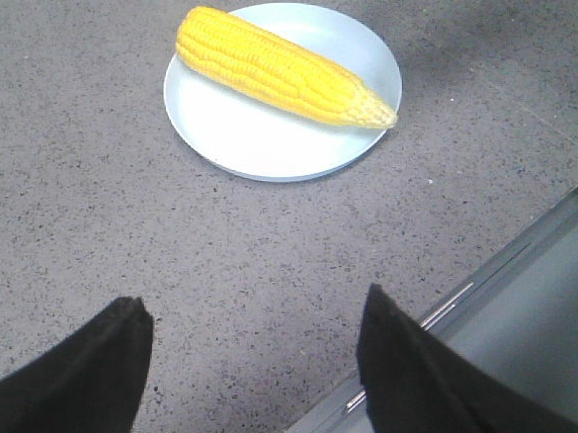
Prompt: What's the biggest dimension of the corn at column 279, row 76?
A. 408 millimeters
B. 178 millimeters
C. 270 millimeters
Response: B. 178 millimeters

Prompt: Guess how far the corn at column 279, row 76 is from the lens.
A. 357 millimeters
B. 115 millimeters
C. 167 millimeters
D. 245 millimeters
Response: A. 357 millimeters

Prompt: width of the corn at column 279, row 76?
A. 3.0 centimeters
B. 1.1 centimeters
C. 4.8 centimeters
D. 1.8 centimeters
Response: C. 4.8 centimeters

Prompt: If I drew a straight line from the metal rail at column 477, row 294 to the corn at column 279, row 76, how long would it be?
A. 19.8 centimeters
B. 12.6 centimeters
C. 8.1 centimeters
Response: A. 19.8 centimeters

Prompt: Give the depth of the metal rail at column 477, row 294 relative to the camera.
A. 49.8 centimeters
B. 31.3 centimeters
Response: B. 31.3 centimeters

